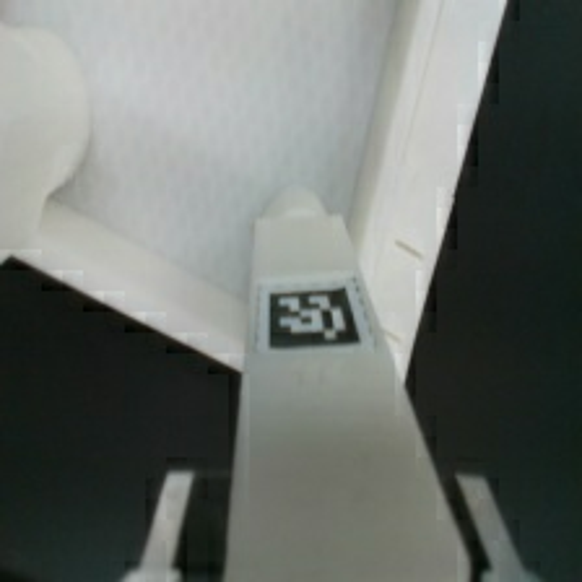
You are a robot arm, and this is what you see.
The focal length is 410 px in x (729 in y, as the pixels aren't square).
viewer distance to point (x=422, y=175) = 14.8 cm
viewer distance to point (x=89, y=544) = 20.1 cm
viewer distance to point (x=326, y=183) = 17.6 cm
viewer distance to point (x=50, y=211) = 16.0 cm
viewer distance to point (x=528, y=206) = 18.5 cm
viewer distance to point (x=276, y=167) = 17.4 cm
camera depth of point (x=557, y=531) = 21.9 cm
